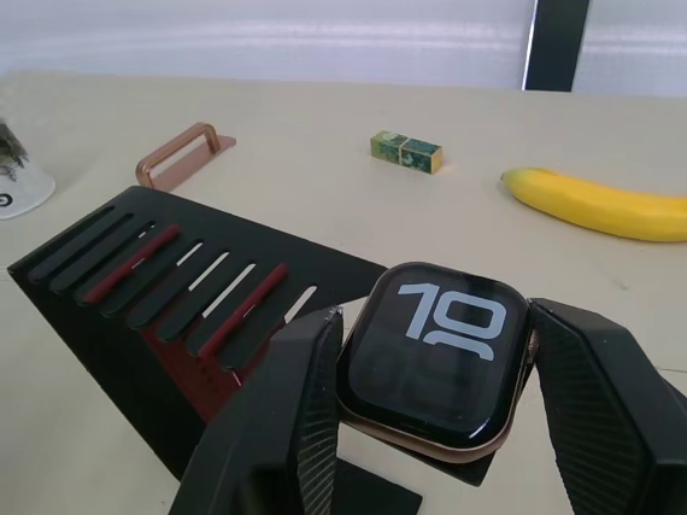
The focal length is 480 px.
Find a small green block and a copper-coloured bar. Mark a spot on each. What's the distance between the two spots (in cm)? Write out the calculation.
Small green block: pixel (405, 151), depth ≈ 46.6 cm
Copper-coloured bar: pixel (182, 153), depth ≈ 51.1 cm
Gap across the image ≈ 23.9 cm
Depth gap = 51.1 - 46.6 = 4.5 cm
Straight-line distance = √(gap across the image² + depth gap²) = √(23.9² + 4.5²) = 24.3 cm
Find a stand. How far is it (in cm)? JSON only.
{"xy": [156, 299], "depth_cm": 13.1}
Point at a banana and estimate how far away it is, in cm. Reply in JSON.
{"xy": [622, 205], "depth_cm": 37.4}
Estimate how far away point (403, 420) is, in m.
0.085
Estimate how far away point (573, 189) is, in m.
0.392
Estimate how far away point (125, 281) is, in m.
0.135
